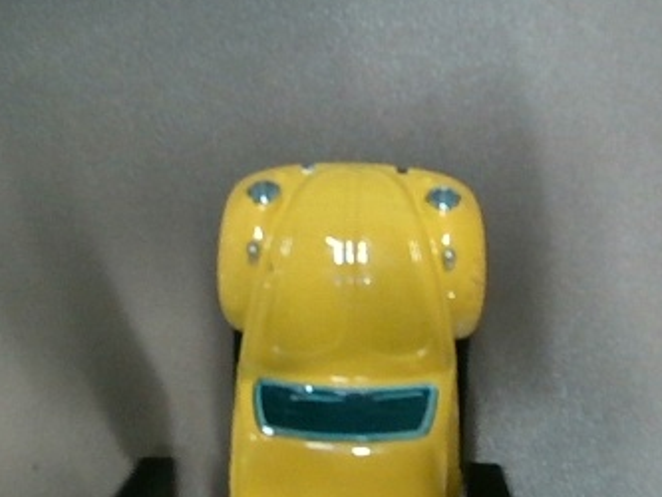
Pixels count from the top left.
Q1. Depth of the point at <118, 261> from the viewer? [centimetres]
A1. 15.6 cm, roughly.

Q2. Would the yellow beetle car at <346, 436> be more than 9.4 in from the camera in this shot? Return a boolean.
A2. False

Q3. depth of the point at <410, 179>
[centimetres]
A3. I'd say 13.9 cm.

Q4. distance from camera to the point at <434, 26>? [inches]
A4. 5.6 in or so.

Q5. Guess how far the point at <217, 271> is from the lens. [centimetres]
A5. 14.1 cm, roughly.

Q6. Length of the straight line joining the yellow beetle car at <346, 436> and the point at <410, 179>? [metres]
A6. I'd say 0.046 m.

